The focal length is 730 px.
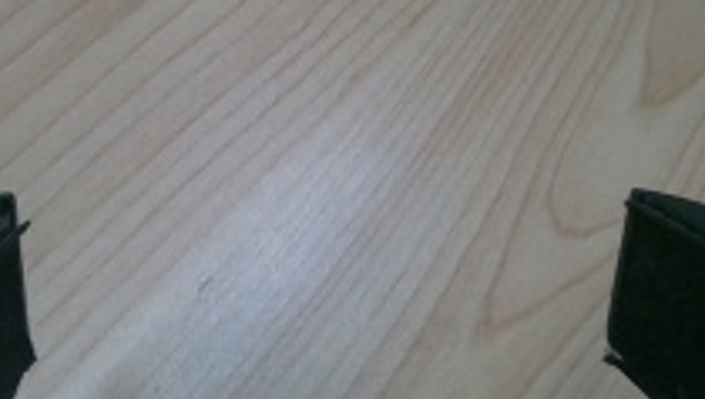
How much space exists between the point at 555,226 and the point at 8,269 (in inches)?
4.60

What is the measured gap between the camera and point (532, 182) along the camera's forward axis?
16.9cm

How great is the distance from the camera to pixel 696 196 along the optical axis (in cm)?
17.3

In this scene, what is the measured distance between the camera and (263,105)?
168 mm

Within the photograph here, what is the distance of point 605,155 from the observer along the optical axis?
0.175 m

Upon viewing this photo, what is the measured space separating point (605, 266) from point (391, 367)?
52mm

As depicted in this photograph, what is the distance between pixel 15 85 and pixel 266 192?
0.065m

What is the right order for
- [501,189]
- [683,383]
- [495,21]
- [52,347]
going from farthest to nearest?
[495,21]
[501,189]
[52,347]
[683,383]

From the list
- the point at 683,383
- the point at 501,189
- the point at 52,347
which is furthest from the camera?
the point at 501,189

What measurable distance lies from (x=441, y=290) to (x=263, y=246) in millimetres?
38

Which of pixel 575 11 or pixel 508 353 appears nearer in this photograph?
pixel 508 353

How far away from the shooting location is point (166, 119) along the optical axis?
16.3 cm

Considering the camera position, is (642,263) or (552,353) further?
(552,353)

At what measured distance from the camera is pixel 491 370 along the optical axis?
0.488ft

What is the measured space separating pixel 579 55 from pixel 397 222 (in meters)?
0.066

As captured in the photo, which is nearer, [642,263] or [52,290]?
[642,263]

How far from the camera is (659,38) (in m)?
0.193

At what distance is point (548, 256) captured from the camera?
0.162 m

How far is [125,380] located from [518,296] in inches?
3.19

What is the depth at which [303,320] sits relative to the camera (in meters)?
0.147

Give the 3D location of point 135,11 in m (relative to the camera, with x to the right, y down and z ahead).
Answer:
(-0.054, -0.047, 0.174)

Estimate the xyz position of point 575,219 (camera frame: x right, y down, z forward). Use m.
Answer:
(0.047, 0.004, 0.166)

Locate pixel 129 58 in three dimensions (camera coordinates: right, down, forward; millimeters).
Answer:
(-53, -34, 168)
